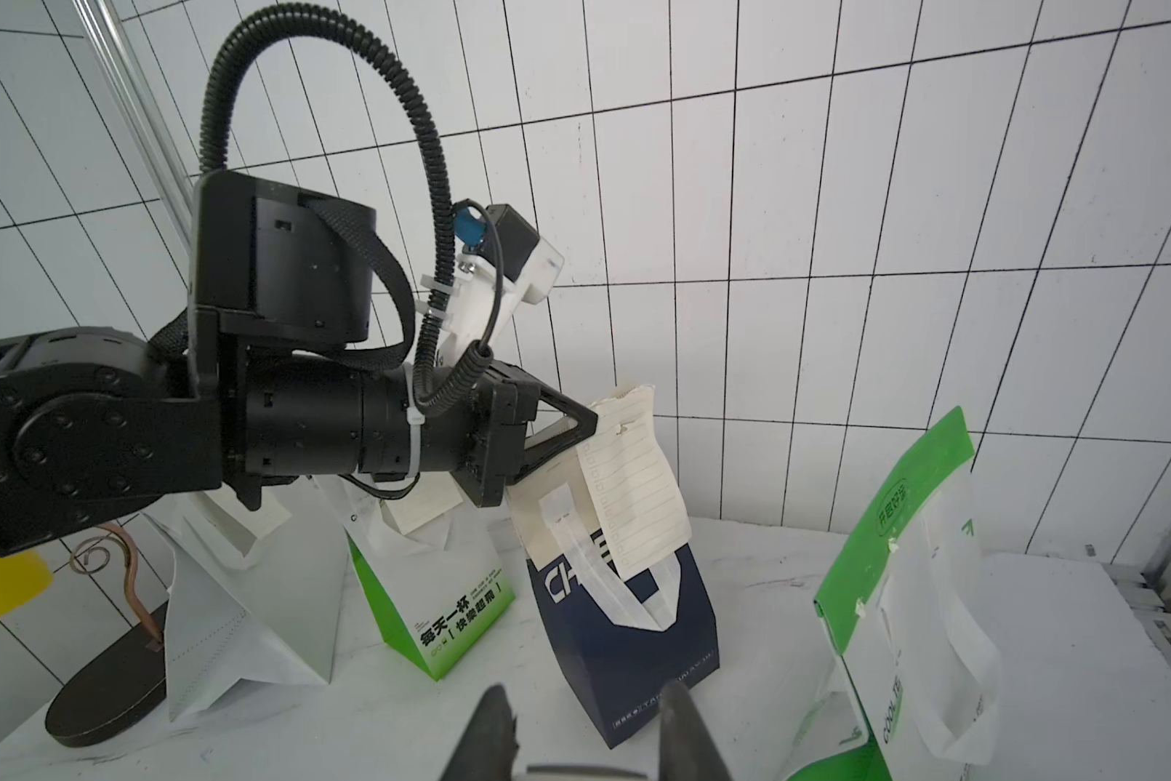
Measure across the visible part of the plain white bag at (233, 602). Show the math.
True size ≈ 18.1 cm
Opposite edges: (168, 609), (341, 592)
Apparent size = √((341 - 168)² + (609 - 592)²) = 174 px
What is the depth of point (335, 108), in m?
0.561
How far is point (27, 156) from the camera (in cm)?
54.9
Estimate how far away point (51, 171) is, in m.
0.569
